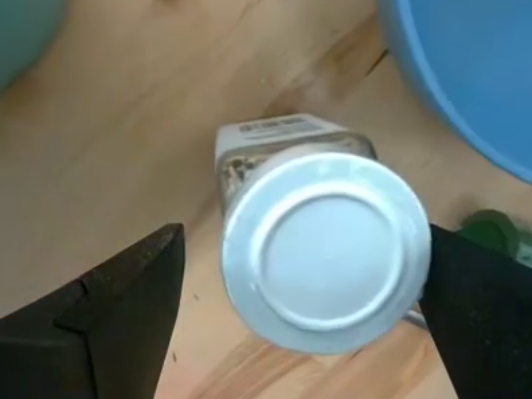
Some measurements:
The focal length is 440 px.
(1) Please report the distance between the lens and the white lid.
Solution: Approximately 9 cm
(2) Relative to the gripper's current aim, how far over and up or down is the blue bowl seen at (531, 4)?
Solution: Right by 11 cm, up by 6 cm
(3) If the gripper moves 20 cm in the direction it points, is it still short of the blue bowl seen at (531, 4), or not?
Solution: No
